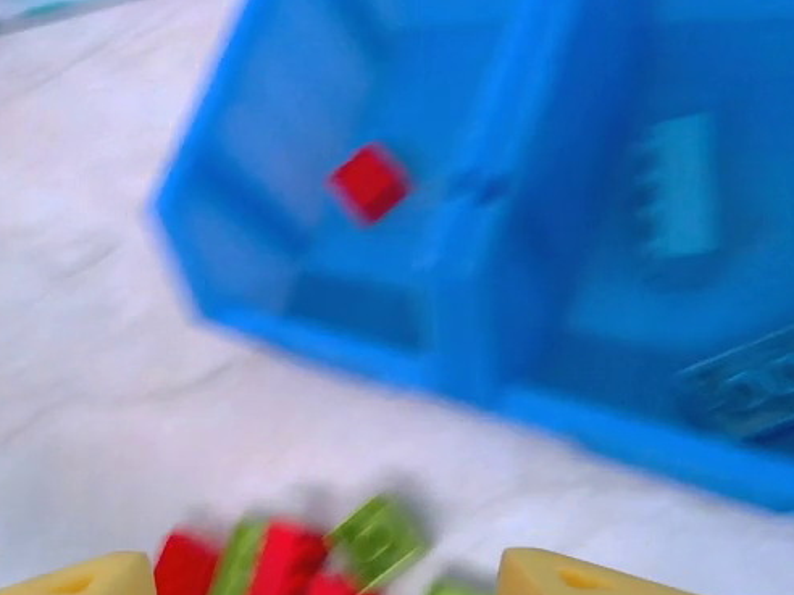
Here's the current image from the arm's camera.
Down or up in the picture: which way must the lime green brick @ column 380, row 539 go to end up at the red cube @ column 370, row 181?
=> up
Is the width of the lime green brick @ column 380, row 539 over 1.8 cm? Reply YES or NO.
=> YES.
Given a maximum jaw aperture of 1 cm, is the red cube @ column 370, row 181 narrow enough to be grasped between the jaws? Reply YES or NO.
=> NO.
